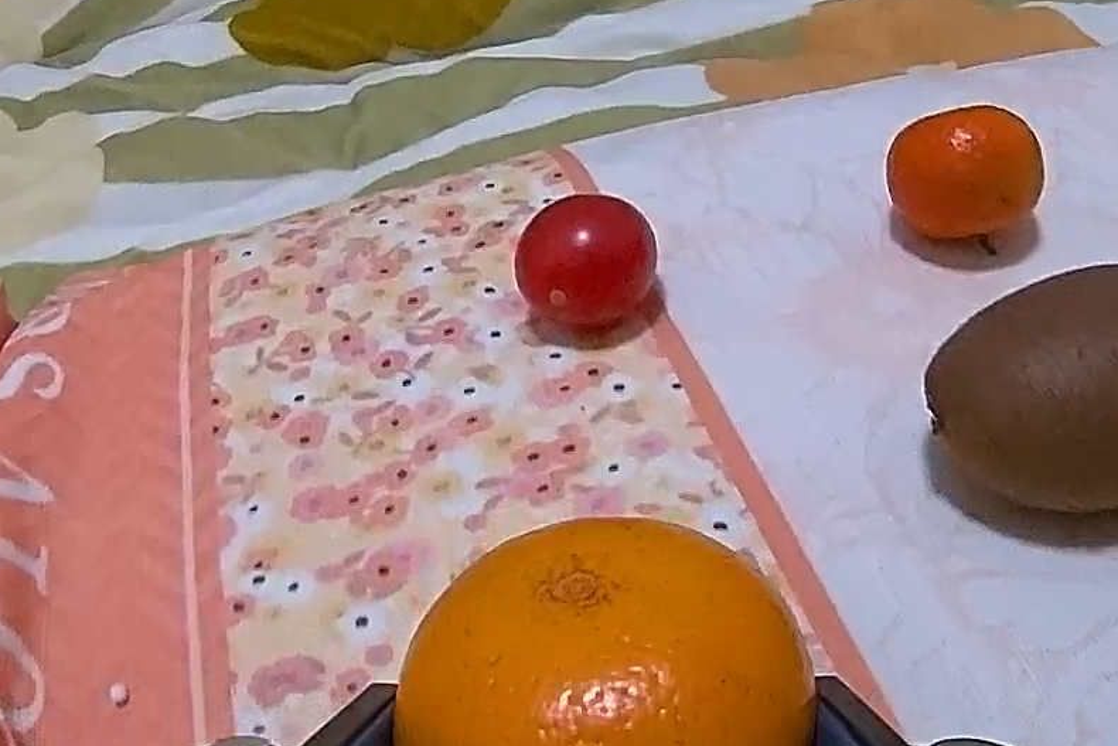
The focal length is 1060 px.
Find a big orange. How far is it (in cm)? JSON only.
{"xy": [602, 733], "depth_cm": 11.9}
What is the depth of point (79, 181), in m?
0.654
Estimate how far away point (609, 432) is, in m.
0.216
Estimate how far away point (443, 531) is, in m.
0.203
